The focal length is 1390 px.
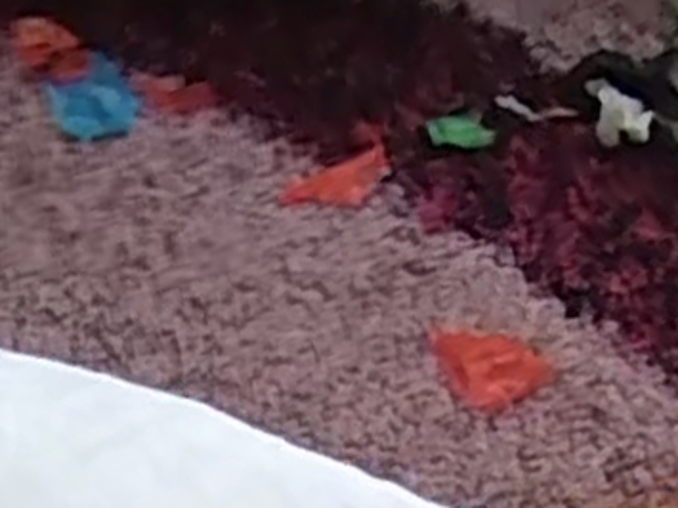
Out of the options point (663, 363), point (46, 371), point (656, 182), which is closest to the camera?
point (46, 371)

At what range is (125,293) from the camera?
1.25m

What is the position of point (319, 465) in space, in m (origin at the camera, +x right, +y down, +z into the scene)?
(-0.008, 0.081, 0.532)

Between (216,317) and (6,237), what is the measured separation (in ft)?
0.72

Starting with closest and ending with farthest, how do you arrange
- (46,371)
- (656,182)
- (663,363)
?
(46,371)
(663,363)
(656,182)

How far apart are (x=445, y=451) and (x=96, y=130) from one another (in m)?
0.51

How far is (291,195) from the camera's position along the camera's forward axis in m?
1.36

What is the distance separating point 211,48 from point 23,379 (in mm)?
984

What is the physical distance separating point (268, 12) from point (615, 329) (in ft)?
1.79

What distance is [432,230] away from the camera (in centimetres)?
133.0

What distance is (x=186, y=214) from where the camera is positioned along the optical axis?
52.19 inches

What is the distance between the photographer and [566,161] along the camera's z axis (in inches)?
54.72

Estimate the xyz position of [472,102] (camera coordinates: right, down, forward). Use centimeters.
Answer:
(13.6, -15.6, 144.9)

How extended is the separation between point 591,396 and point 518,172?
0.28 metres

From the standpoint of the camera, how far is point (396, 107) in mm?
1458

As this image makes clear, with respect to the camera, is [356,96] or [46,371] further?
[356,96]

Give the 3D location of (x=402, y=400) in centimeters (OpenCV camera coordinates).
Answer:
(5.2, 12.3, 117.6)

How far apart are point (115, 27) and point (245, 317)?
1.265 ft

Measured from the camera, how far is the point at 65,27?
1.44 metres

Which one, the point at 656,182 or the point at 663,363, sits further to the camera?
the point at 656,182

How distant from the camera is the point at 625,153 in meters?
1.40

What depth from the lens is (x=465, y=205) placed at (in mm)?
1354

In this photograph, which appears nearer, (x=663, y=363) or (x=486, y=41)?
(x=663, y=363)
